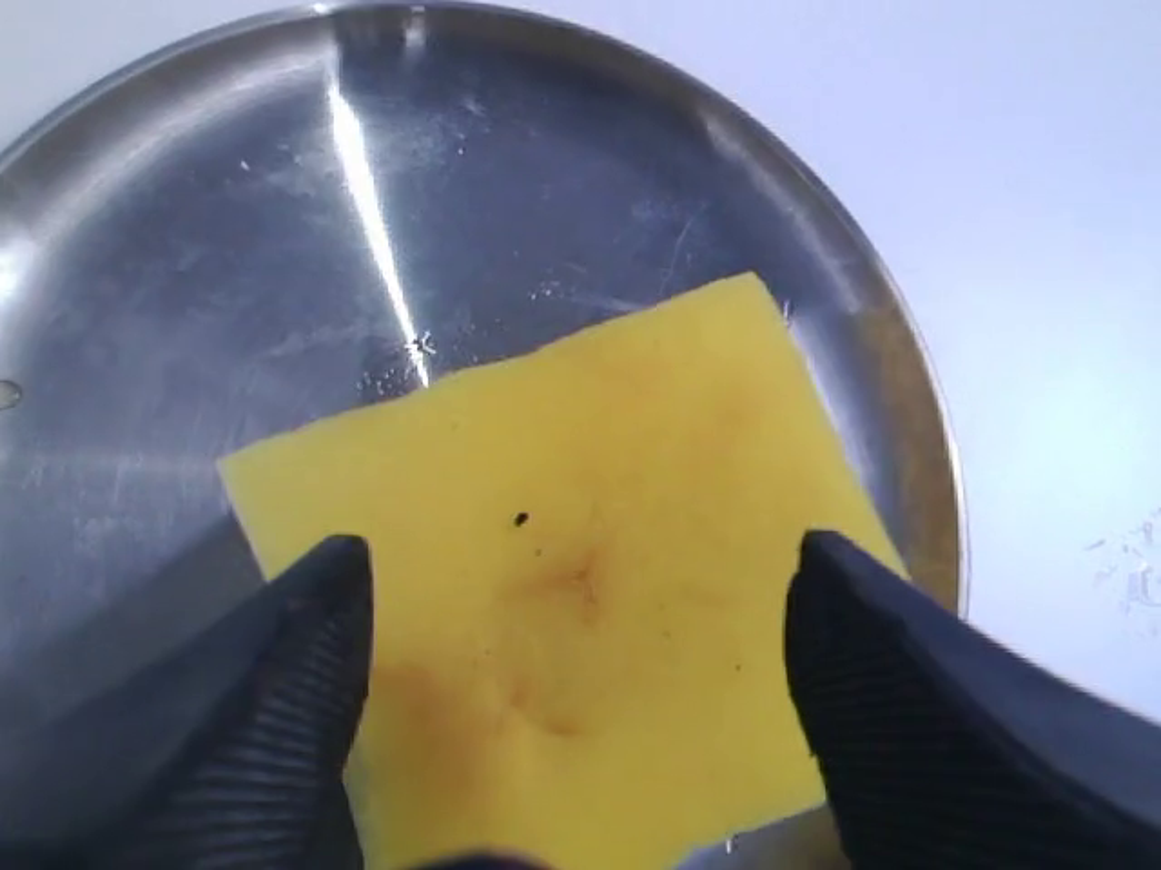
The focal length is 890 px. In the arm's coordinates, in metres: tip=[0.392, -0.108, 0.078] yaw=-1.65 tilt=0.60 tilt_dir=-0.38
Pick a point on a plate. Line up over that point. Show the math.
Plate: pixel (202, 236)
Where the gripper would land: (536, 621)
Error right in the picture ≈ -0.077 m
Error up in the picture ≈ 0.094 m
Picture right, in the arm's axes = (cos(yaw), sin(yaw)) = (cos(-1.65), sin(-1.65)) = (-0.079, -0.997)
Picture up, in the arm's axes = (-sin(yaw), cos(yaw)) = (0.997, -0.079)
Move = error right * picture right + error up * picture up = -0.077 * (-0.079, -0.997) + 0.094 * (0.997, -0.079) = (0.100, 0.069) m
Target = tip + move = (0.392, -0.108) + (0.100, 0.069) = (0.492, -0.039) m
Distance to move = sqrt(0.100^2 + 0.069^2) = 0.121 m
Already lined up (within 0.02 m)? 0.121 >= 0.02, so no
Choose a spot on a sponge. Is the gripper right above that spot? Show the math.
Sponge: pixel (599, 454)
Where the gripper would land: (536, 621)
Error right in the picture ≈ 0.013 m
Error up in the picture ≈ 0.031 m
Picture right, in the arm's axes = (cos(yaw), sin(yaw)) = (cos(-1.65), sin(-1.65)) = (-0.079, -0.997)
Picture up, in the arm's axes = (-sin(yaw), cos(yaw)) = (0.997, -0.079)
Move = error right * picture right + error up * picture up = 0.013 * (-0.079, -0.997) + 0.031 * (0.997, -0.079) = (0.030, -0.015) m
Target = tip + move = (0.392, -0.108) + (0.030, -0.015) = (0.422, -0.123) m
Distance to move = sqrt(0.030^2 + (-0.015)^2) = 0.034 m
Lined up (within 0.02 m)? 0.034 >= 0.02, so no
